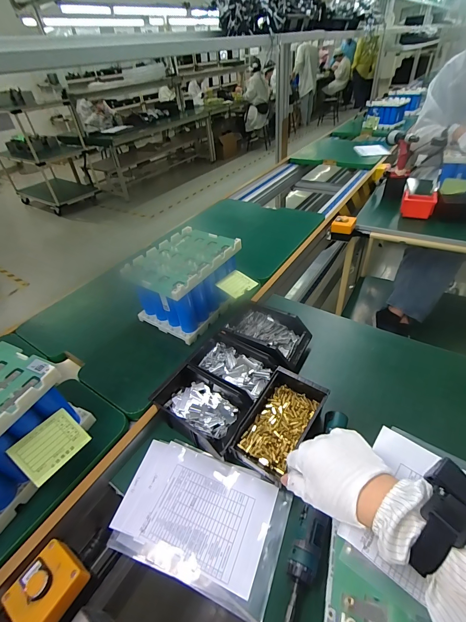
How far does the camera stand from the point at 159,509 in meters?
0.474

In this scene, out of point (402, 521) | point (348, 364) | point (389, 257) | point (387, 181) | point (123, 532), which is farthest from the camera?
point (389, 257)

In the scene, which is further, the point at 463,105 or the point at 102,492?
the point at 463,105

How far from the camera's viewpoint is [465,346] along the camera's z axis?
5.287 feet

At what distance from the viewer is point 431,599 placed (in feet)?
0.817

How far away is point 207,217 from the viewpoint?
4.217 ft

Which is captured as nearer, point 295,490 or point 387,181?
point 295,490

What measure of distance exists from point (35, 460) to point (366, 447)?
0.469 m

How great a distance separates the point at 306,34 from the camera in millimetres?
1335

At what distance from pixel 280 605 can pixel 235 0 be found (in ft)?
4.832

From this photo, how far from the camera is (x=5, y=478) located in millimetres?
439

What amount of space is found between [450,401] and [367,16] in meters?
1.971

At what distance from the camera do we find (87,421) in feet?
1.800

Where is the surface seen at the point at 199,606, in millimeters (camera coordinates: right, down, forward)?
(-104, 931, 925)

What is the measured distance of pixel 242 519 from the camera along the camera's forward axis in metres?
0.456

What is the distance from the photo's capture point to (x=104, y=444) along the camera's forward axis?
1.731ft

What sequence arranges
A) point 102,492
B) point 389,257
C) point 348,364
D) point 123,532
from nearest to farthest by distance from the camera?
1. point 123,532
2. point 102,492
3. point 348,364
4. point 389,257

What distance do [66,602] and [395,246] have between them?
2.421 meters

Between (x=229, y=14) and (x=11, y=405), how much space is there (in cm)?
131.5

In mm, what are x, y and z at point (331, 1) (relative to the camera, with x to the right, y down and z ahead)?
(520, -1633, 1551)

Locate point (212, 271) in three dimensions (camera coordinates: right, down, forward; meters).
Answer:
(-0.046, -0.088, 0.656)

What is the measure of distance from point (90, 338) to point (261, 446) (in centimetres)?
60.6
